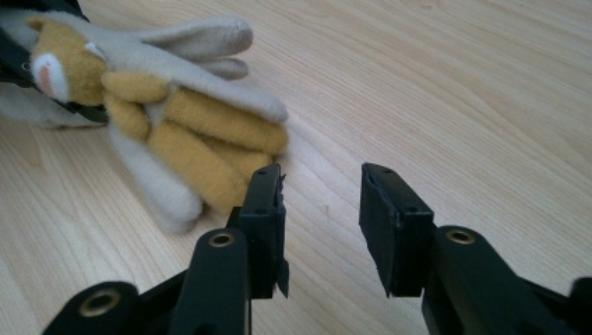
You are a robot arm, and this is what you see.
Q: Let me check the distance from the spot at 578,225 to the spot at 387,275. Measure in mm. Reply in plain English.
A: About 153 mm apart.
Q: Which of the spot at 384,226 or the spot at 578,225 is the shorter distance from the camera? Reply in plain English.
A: It looks like the spot at 384,226 is nearer.
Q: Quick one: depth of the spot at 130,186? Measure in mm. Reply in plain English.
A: I'd estimate 181 mm.
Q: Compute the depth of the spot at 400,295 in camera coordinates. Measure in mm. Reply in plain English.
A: The camera is 77 mm from the spot at 400,295.
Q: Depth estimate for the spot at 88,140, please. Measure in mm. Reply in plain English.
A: Roughly 200 mm.
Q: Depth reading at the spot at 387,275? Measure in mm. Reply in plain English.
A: Close to 79 mm.
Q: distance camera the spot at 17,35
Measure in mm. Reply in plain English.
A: It's about 165 mm away.
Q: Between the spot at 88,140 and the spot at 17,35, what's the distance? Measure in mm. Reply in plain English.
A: It's about 66 mm.
